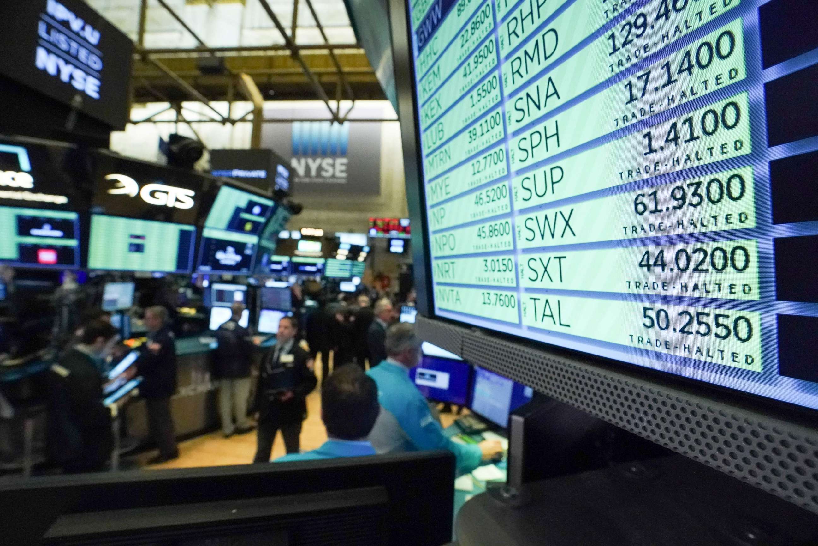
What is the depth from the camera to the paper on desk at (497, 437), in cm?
285.4
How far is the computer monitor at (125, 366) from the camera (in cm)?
392.8
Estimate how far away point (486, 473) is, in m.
2.420
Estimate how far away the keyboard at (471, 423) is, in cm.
306.1
